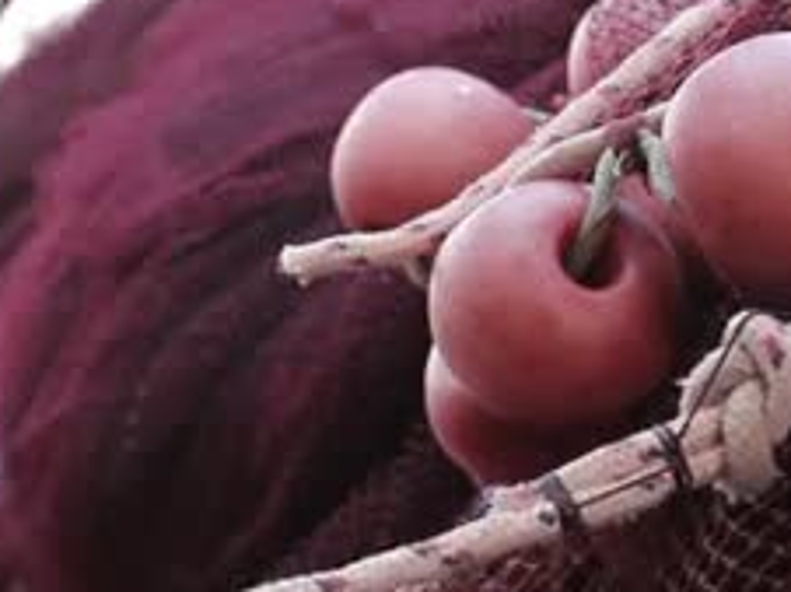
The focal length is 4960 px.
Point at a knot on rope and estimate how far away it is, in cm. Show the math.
Location: (754, 397)
Endpoints: (722, 488), (782, 320)
Apparent span = sqrt((782 - 722)^2 + (488 - 320)^2) = 178 px
Real span ≈ 6.1 cm
Depth = focal length * real span / apparent span = 4960 * 6.1 / 178 = 170.0 cm
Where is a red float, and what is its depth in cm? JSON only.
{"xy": [789, 169], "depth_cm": 169.6}
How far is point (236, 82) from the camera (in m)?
2.108
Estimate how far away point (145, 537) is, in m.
2.033
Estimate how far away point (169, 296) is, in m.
2.032
